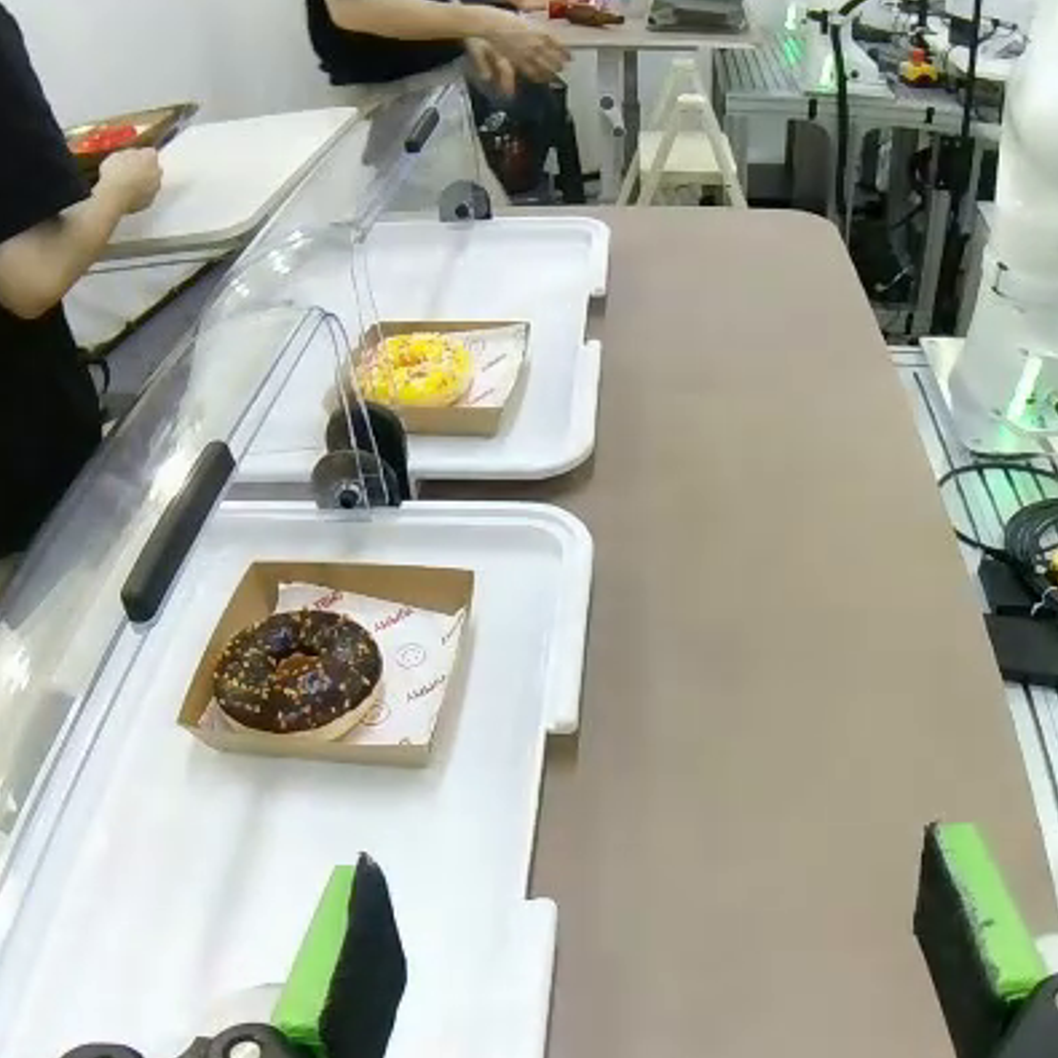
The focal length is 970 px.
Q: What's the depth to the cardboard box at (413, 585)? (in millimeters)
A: Roughly 564 mm
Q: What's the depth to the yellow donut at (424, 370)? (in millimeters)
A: Roughly 730 mm
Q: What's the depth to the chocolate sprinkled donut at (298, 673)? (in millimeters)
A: Roughly 503 mm
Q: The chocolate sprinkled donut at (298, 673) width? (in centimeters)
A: Roughly 9.1 cm
